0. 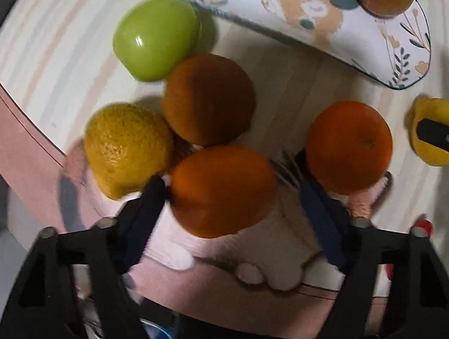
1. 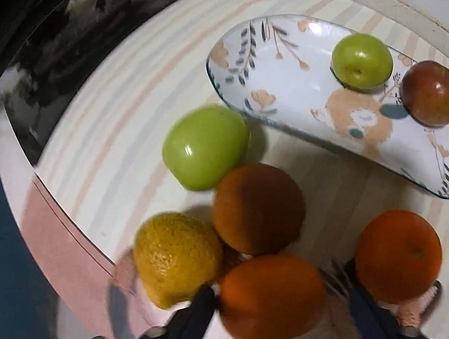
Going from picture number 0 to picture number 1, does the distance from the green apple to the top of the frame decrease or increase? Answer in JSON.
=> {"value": "increase"}
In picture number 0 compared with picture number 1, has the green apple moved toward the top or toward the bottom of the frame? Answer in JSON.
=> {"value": "toward the top"}
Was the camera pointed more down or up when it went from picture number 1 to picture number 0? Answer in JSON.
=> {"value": "down"}
